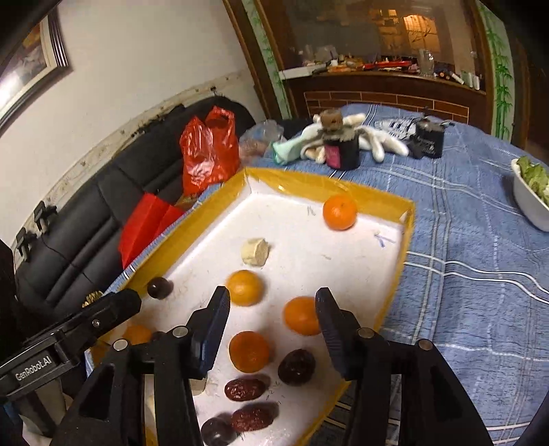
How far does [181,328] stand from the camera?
76 millimetres

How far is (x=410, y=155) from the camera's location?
26.9 cm

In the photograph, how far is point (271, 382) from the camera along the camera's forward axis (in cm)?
13.6

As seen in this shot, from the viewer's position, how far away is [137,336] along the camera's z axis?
0.528 ft

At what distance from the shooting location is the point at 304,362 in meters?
0.124

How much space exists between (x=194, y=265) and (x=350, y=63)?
49.82 inches

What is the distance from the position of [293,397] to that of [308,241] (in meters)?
0.155

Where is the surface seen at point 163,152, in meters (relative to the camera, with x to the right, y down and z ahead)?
(-0.576, -0.450, 0.955)

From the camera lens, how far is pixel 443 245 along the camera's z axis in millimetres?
165

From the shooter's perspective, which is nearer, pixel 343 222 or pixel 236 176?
pixel 343 222

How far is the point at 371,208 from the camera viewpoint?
0.207 m

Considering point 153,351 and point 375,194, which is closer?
point 153,351

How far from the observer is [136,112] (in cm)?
90.1

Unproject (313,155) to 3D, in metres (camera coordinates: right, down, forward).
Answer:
(0.070, -0.135, 0.327)

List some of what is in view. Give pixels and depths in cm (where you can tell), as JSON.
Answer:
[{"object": "blue checked cloth", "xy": [463, 239]}, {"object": "white tray", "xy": [343, 261], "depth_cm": 19.4}]

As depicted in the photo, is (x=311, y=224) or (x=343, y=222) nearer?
(x=343, y=222)

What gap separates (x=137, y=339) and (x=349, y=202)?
0.850 feet

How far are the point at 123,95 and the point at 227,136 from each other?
85.6 cm
